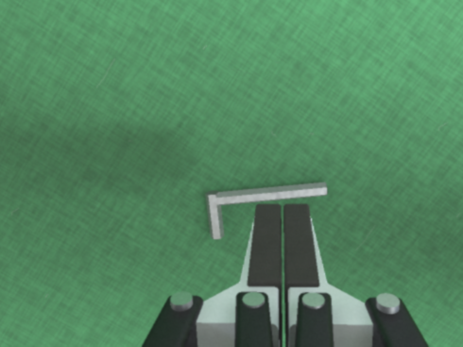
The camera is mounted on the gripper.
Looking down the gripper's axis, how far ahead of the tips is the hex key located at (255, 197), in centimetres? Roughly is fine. 8 centimetres
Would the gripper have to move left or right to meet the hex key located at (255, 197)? Left
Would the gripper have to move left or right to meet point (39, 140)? Left
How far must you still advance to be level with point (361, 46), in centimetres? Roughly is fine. 9 centimetres
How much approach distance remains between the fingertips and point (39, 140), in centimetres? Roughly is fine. 8 centimetres
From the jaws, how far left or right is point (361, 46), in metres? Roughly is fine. Right: 0.04 metres
